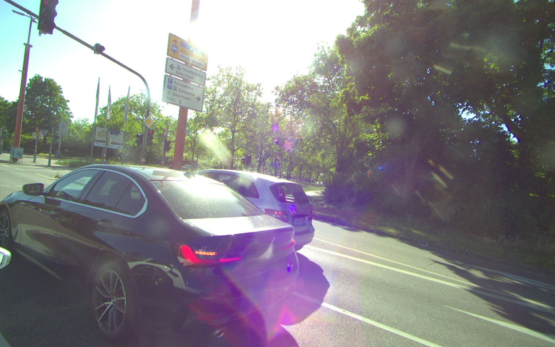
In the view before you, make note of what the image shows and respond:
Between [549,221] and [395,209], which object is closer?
[549,221]

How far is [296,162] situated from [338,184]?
11748 mm

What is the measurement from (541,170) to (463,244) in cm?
963

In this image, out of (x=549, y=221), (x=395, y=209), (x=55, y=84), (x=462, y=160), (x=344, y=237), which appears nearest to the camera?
(x=344, y=237)

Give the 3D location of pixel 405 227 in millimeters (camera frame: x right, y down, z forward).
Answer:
(5429, 1910, 12204)

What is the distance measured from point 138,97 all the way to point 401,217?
37.6 metres

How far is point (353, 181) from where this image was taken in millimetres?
16996

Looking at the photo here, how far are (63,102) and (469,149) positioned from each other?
6951 centimetres

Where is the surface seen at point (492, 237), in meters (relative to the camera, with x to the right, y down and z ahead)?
(8.14, 2.05, 10.83)

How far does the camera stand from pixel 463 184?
1276cm

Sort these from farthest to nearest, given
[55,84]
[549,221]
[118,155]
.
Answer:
[118,155] → [55,84] → [549,221]

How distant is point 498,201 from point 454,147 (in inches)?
164

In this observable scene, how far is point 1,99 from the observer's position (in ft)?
202

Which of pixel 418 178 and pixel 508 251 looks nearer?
pixel 508 251

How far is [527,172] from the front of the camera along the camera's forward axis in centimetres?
1308

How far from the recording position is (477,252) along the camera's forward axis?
9.02 meters

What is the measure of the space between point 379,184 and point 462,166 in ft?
13.6

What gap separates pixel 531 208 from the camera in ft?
38.2

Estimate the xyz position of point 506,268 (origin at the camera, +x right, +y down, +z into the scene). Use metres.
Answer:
(6.40, 2.35, 8.00)

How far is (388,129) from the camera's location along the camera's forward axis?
1222cm

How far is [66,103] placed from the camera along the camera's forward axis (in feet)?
190

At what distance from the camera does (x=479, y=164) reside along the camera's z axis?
15098 mm

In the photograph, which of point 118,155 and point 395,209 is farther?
point 118,155
